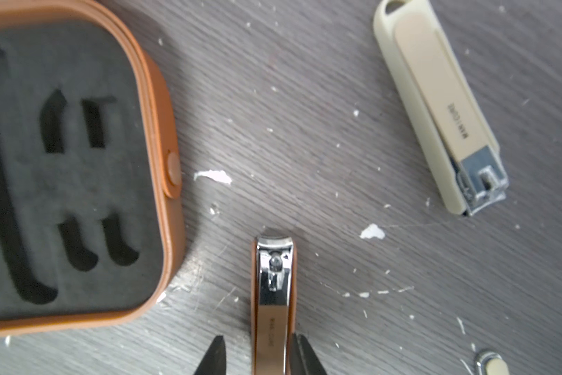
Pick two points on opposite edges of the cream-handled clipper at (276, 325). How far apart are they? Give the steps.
True span ≈ 1.7 cm
Edge pixels: (251, 325), (294, 325)
Span in pixels = 294 − 251 = 43 px
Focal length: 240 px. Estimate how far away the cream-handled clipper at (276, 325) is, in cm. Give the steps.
Distance from the camera = focal length × true span ÷ span in pixels = 240 × 1.7 ÷ 43 = 9.5 cm
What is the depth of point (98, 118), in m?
0.085
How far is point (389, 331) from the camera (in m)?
0.114
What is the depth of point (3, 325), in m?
0.094
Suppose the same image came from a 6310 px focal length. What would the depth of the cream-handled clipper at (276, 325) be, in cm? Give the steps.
Distance from the camera = focal length × true span ÷ span in pixels = 6310 × 1.7 ÷ 43 = 249.5 cm
